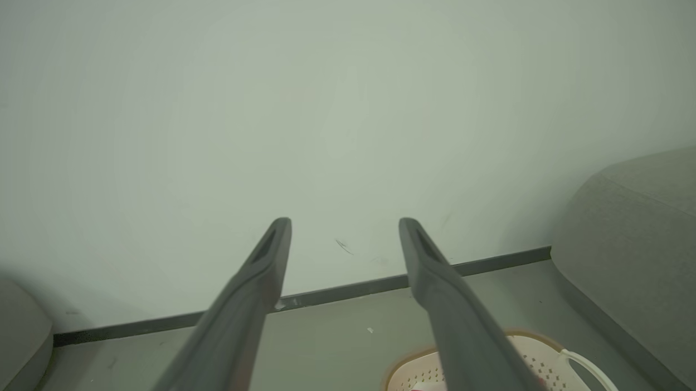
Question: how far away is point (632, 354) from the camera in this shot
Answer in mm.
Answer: 437

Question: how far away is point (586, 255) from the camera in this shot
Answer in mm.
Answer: 476

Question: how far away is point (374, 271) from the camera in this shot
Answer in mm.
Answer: 688

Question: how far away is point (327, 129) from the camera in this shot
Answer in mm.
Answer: 515

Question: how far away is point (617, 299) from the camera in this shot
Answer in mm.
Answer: 426

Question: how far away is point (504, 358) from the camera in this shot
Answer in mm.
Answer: 54

